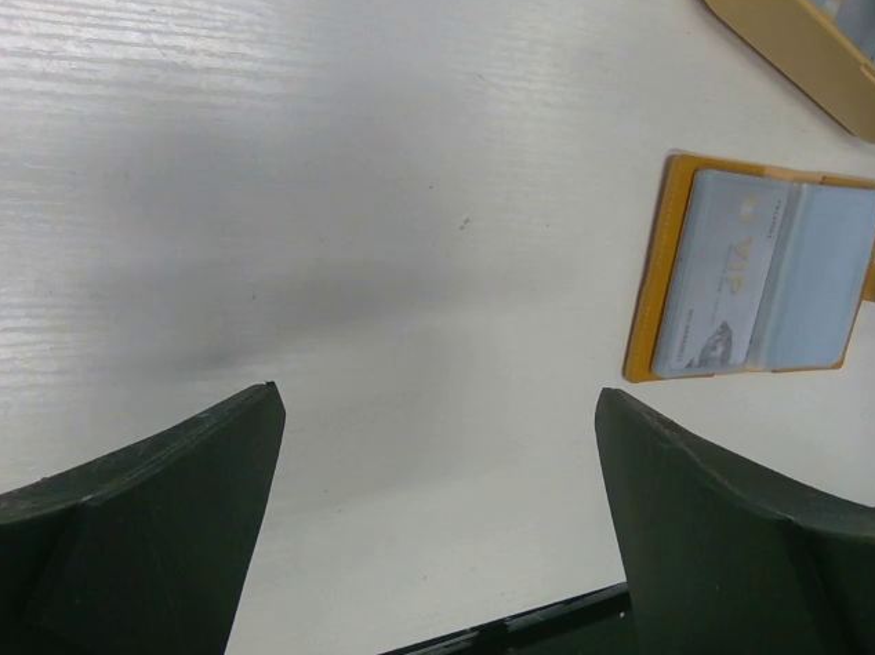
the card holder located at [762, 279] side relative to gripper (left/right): Right.
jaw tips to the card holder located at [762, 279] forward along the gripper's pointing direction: 4.7 inches.
